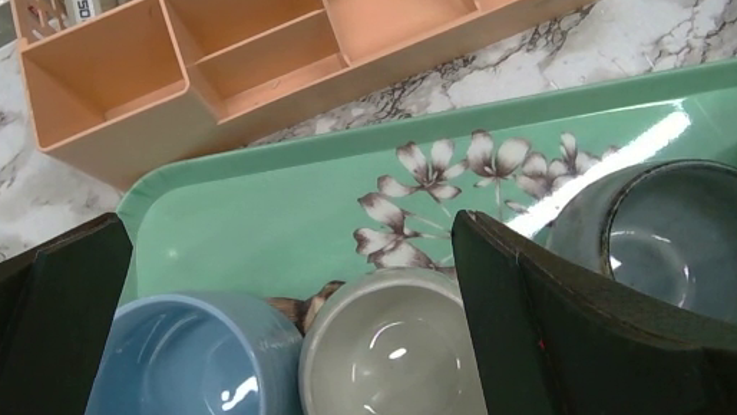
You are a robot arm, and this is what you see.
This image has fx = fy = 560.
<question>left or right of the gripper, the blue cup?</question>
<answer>Left.</answer>
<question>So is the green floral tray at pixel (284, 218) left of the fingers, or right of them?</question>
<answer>Left.</answer>
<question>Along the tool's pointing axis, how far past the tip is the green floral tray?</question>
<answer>103 mm.</answer>
